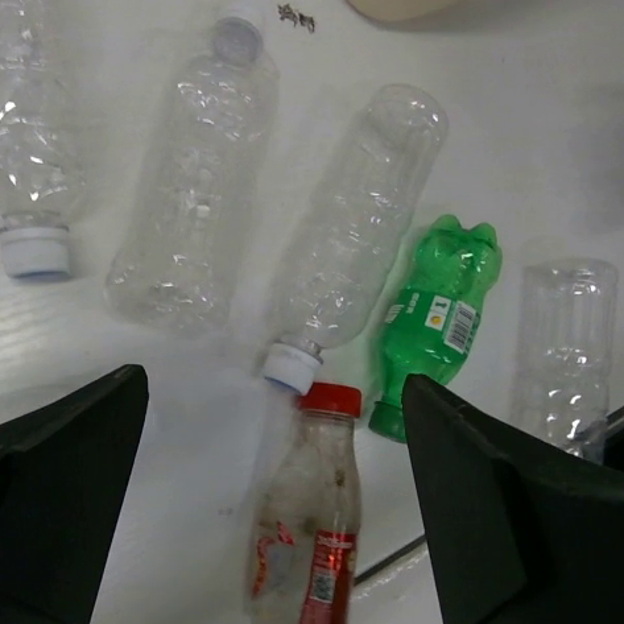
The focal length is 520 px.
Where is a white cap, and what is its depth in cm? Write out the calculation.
Pixel: (33, 251)
Endpoints: (33, 227), (34, 276)
Apparent size = sqrt((34 - 33)^2 + (276 - 227)^2) = 49 px
True size: about 2.3 cm
Distance = focal length * true size / apparent size = 520 * 2.3 / 49 = 24.4 cm
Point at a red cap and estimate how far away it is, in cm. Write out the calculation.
Pixel: (338, 399)
Endpoints: (306, 395), (362, 403)
Apparent size = sqrt((362 - 306)^2 + (403 - 395)^2) = 57 px
True size: about 3.6 cm
Distance = focal length * true size / apparent size = 520 * 3.6 / 57 = 32.8 cm
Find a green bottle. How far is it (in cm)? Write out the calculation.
Pixel: (432, 322)
Endpoints: (387, 437), (468, 229)
Apparent size = sqrt((468 - 387)^2 + (437 - 229)^2) = 223 px
True size: about 15.3 cm
Distance = focal length * true size / apparent size = 520 * 15.3 / 223 = 35.7 cm
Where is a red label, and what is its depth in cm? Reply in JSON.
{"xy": [335, 554], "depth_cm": 28.8}
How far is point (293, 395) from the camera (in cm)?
34.1
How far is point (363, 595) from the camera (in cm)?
35.2
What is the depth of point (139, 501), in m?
0.293
